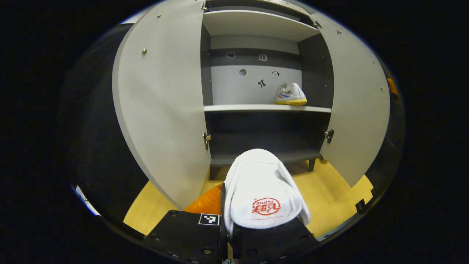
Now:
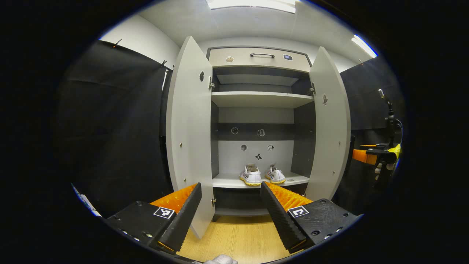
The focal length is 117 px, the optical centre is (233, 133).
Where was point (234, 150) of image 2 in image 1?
[231, 76]
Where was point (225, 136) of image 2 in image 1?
[219, 62]
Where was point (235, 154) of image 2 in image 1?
[233, 80]
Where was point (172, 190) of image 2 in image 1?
hidden
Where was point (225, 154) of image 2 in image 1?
[219, 81]
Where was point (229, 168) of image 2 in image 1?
[227, 99]
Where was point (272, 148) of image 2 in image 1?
[277, 75]
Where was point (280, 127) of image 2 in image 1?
[283, 55]
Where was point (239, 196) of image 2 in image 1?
[242, 134]
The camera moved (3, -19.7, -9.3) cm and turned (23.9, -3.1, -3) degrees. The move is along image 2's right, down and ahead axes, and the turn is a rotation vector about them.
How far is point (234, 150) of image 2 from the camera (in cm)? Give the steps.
Same point in image 1: (231, 76)
Lens distortion: too large to triangulate
Depth ≈ 69.6 cm
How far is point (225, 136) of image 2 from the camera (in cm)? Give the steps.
Same point in image 1: (219, 62)
Lens distortion: too large to triangulate
Depth ≈ 69.7 cm
